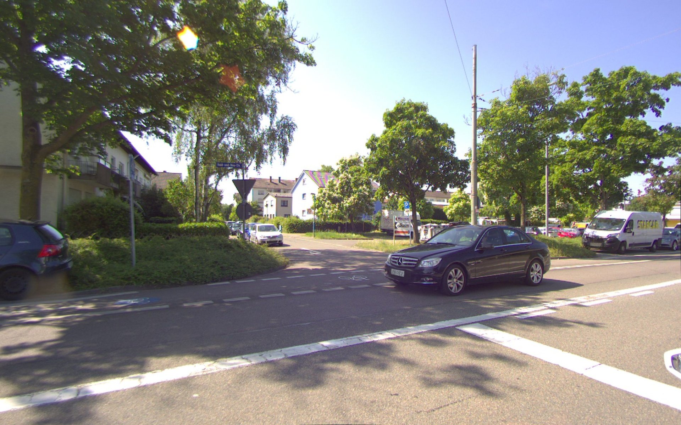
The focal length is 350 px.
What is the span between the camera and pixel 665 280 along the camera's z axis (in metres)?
9.22

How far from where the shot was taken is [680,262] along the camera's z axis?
548 inches

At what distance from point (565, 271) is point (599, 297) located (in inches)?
162

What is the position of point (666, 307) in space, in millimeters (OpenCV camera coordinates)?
(5742, 1588, 6208)

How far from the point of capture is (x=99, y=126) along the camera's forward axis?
36.7ft

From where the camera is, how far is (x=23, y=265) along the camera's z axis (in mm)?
6922

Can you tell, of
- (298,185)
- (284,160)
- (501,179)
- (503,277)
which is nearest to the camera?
(503,277)

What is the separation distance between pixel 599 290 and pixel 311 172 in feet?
174

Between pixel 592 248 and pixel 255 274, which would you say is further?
pixel 592 248

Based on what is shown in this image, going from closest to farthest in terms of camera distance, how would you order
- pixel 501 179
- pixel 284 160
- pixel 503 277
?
pixel 503 277 < pixel 501 179 < pixel 284 160

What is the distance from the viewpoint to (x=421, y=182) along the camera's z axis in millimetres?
26012

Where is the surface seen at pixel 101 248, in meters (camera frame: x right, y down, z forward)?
(-6.60, 0.88, 9.52)

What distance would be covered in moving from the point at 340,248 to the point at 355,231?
22808mm

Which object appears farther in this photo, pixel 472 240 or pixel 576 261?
pixel 576 261

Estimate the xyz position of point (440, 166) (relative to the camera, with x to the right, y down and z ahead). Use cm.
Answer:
(722, -348, 2591)

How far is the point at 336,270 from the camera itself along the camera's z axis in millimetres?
10557

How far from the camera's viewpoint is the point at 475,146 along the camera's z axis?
747 inches

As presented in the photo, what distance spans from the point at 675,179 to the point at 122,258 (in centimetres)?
4114

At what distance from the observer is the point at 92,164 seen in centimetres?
1772

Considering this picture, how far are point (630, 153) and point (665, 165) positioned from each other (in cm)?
1388

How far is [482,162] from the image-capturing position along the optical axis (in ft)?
65.8

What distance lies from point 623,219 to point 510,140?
919 centimetres

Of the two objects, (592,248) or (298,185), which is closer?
(592,248)
